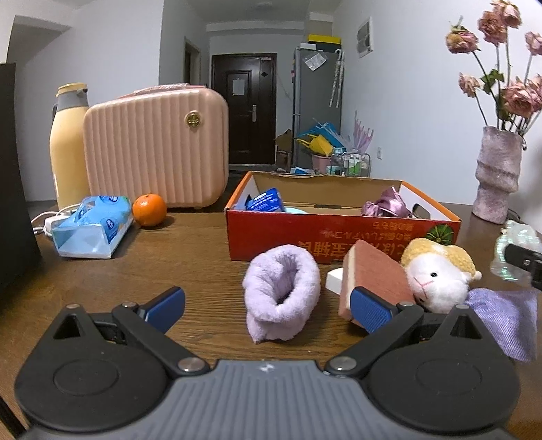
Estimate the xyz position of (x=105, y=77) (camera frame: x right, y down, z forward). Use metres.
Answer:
(-1.838, -1.600, 2.133)

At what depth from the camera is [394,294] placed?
0.201 meters

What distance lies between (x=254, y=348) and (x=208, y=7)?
4.319m

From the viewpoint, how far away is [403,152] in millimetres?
1413

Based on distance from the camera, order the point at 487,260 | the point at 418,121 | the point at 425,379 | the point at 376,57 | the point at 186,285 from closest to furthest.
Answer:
the point at 425,379, the point at 186,285, the point at 487,260, the point at 418,121, the point at 376,57

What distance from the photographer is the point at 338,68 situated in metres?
2.567

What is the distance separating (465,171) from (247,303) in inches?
42.76

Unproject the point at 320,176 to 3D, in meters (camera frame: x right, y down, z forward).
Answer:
(0.099, -0.088, 0.510)

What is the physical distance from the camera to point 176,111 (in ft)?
1.358

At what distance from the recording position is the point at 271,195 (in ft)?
1.271

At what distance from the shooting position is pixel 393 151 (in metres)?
1.548

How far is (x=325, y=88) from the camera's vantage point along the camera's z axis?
2.701 metres

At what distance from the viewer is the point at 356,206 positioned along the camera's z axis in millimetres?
529

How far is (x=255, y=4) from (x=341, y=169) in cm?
296.5

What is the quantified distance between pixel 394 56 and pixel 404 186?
1.461 m

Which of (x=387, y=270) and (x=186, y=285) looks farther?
(x=186, y=285)

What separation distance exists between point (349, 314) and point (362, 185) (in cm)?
37.0

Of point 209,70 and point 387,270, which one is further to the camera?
point 209,70

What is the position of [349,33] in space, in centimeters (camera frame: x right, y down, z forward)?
(84.6, -199.6, 215.7)

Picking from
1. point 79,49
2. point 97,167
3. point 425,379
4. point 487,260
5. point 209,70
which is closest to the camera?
point 425,379

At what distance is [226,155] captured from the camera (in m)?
0.515

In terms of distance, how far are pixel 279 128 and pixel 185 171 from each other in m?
4.390

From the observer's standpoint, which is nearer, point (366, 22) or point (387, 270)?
point (387, 270)
